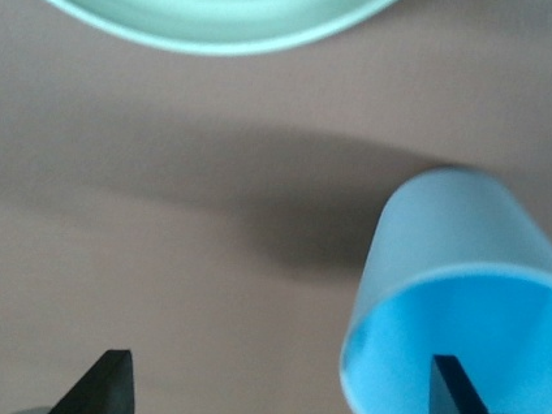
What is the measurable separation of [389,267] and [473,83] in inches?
3.02

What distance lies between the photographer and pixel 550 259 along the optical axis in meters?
0.15

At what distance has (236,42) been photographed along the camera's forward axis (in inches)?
6.33

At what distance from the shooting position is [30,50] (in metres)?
0.20

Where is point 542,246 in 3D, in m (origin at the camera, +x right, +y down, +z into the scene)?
(0.087, 0.013, 0.159)

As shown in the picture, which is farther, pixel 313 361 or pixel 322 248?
pixel 313 361

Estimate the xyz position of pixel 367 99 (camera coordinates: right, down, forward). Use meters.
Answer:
(0.035, -0.041, 0.188)

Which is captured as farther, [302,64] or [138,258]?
[138,258]

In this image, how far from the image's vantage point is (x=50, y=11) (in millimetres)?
191

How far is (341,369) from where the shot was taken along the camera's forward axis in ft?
0.51

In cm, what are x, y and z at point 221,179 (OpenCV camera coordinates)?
(-2.2, -1.2, 21.5)

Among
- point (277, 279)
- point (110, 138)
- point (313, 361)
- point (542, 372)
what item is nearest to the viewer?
point (542, 372)

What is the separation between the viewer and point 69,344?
28.0 cm

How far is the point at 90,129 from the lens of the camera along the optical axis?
0.701ft

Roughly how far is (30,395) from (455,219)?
0.886 ft

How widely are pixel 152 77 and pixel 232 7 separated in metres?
0.05

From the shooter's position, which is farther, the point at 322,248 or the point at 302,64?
the point at 322,248

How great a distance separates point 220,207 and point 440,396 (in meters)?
0.12

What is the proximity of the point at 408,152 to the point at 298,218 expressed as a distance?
55 mm

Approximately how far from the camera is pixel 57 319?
0.27 metres

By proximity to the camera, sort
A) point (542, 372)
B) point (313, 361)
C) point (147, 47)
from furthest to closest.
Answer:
point (313, 361) → point (147, 47) → point (542, 372)

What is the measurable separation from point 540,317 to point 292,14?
0.14 meters

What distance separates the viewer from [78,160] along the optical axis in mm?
222
